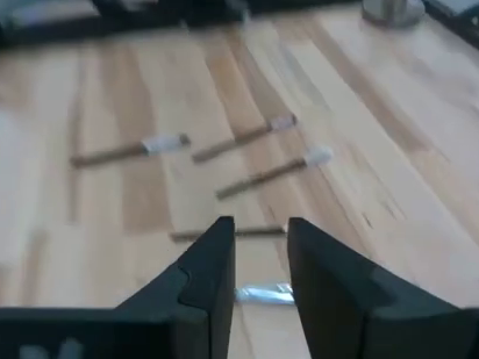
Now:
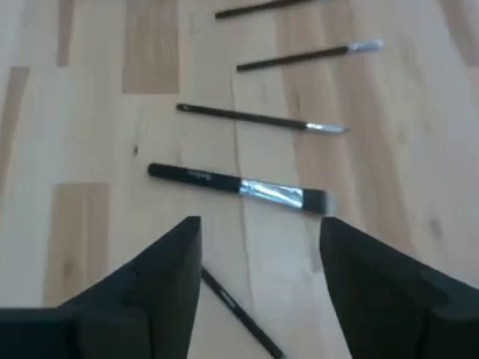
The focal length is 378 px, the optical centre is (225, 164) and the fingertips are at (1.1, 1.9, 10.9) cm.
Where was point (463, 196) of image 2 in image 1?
[437, 259]
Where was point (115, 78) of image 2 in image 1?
[118, 224]
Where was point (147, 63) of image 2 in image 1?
[142, 206]
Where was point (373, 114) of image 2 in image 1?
[339, 208]
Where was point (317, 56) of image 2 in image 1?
[282, 173]
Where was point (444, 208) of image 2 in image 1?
[424, 269]
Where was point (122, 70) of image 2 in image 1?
[123, 216]
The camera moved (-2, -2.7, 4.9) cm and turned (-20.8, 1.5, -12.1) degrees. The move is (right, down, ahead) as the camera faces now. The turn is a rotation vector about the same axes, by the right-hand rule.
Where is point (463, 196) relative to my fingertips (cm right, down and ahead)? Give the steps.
Match in image 1: (437, 259)
Lens distortion: small
Without the rotation = (437, 259) rotated by (20.8, -1.5, 12.1) degrees = (406, 159)
Parallax in x = 406 - 463 = -57 px
Pixels from centre = 406 - 225 = 181 px
Depth = (focal length * move right - pixels from centre * move ahead) / parallax = (378 * (-2) - 181 * 4.9) / (-57) = (-756 - 886.9) / (-57) = -1642.9 / (-57) = 28.8 cm
Right of the camera: about 18.3 cm
Down from the camera: about 2.5 cm
Offset = (right, down, depth) - fingertips = (18.3, 2.5, 28.8) - (1.1, 1.9, 10.9) = (17.2, 0.6, 17.9) cm
Would closing now pinch that exact spot? no
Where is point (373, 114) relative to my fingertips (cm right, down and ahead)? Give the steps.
Match in image 1: (339, 208)
Lens distortion: small
Without the rotation = (339, 208) rotated by (20.8, -1.5, 12.1) degrees = (332, 92)
Parallax in x = 332 - 373 = -41 px
Pixels from centre = 332 - 225 = 107 px
Depth = (focal length * move right - pixels from centre * move ahead) / parallax = (378 * (-2) - 107 * 4.9) / (-41) = (-756 - 524.3) / (-41) = -1280.3 / (-41) = 31.2 cm
Right of the camera = (x - centre x) * depth / focal length = (373 - 225) * 31.2 / 378 = 12.2 cm
Down from the camera = (y - centre y) * depth / focal length = (114 - 164) * 31.2 / 378 = -4.1 cm
Offset = (right, down, depth) - fingertips = (12.2, -4.1, 31.2) - (1.1, 1.9, 10.9) = (11.1, -6.0, 20.3) cm
Would closing now pinch that exact spot? no
